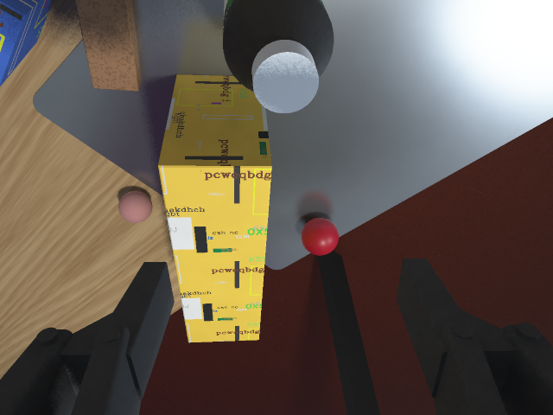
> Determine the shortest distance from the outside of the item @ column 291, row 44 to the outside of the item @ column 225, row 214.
approx. 3.4 cm
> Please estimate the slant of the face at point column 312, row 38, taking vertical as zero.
approx. 31 deg
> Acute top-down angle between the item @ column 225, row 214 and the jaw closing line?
approx. 85 deg
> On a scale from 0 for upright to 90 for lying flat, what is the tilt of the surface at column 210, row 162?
approx. 2 deg
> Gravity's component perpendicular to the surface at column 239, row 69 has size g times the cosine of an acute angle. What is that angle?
approx. 59 deg
